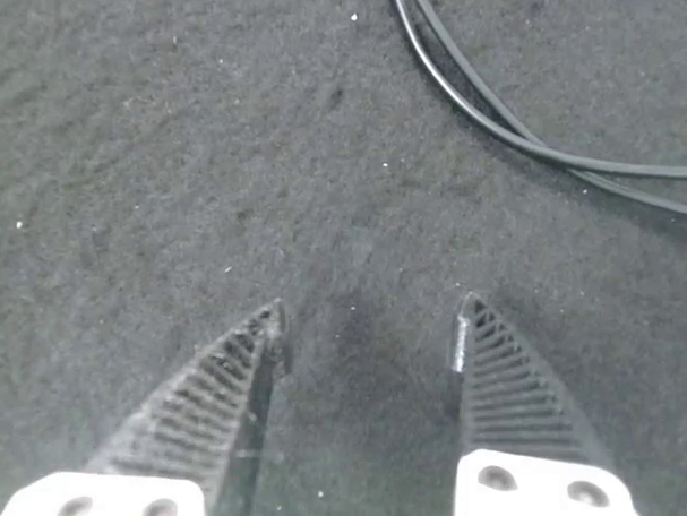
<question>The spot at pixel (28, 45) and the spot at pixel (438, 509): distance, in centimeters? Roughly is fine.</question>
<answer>17 centimeters.</answer>
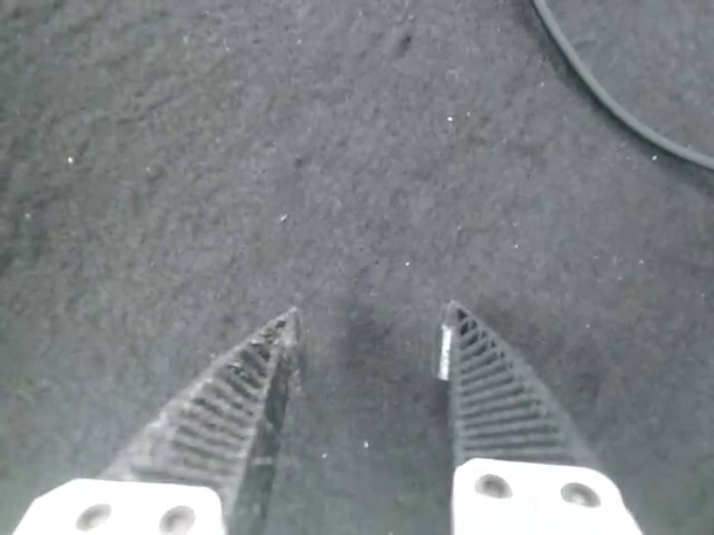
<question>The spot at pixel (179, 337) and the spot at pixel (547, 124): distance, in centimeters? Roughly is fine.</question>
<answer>12 centimeters.</answer>
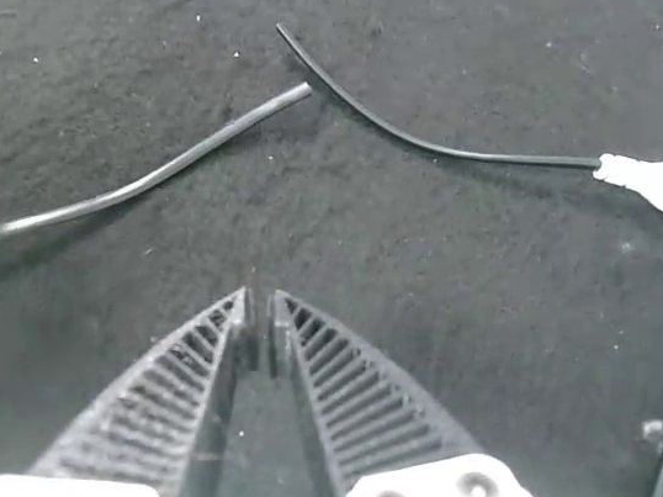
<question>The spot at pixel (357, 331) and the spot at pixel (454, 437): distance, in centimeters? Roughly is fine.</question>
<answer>9 centimeters.</answer>
